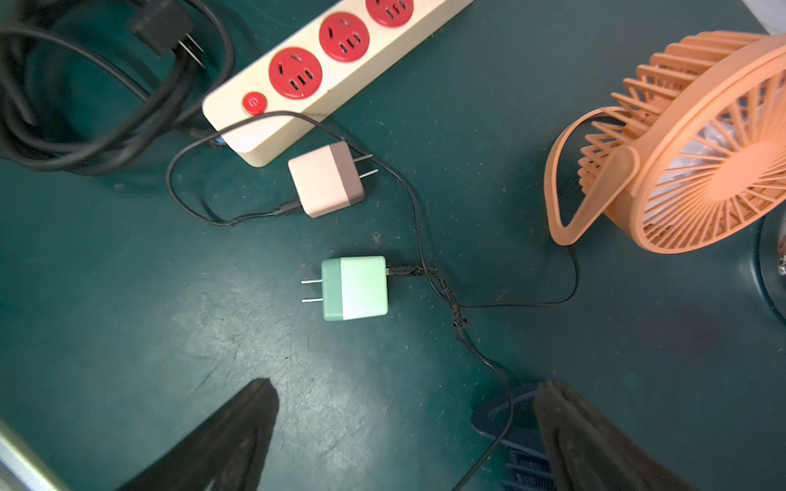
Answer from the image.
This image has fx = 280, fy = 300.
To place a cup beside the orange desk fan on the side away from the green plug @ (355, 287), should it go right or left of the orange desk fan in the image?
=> Right
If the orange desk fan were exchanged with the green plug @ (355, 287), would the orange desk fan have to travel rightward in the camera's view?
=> No
